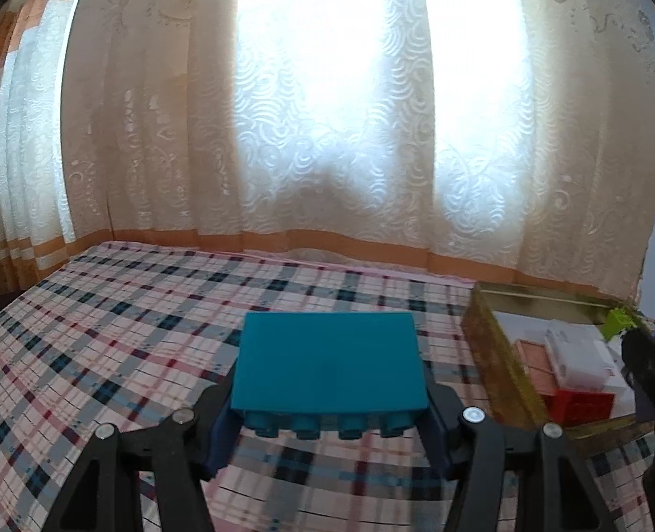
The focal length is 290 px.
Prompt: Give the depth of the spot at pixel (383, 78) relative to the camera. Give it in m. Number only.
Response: 0.29

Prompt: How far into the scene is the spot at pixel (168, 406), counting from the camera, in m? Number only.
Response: 0.17

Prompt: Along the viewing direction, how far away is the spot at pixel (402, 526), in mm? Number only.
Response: 103

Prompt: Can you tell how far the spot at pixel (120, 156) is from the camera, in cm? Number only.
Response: 38

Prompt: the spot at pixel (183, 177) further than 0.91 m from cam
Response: No

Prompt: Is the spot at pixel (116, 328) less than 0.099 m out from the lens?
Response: No

